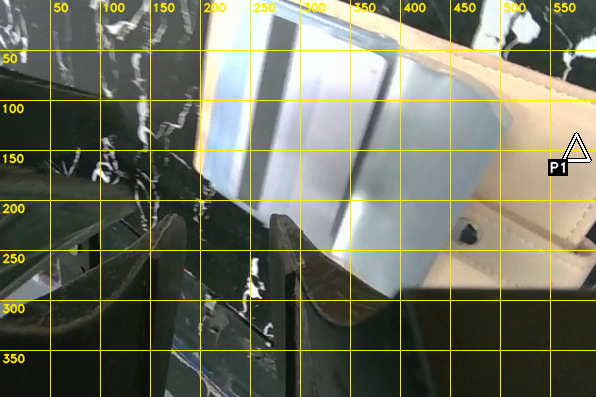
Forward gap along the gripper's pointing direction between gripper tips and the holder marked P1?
0.6 centimetres.
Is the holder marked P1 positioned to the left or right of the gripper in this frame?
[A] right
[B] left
A
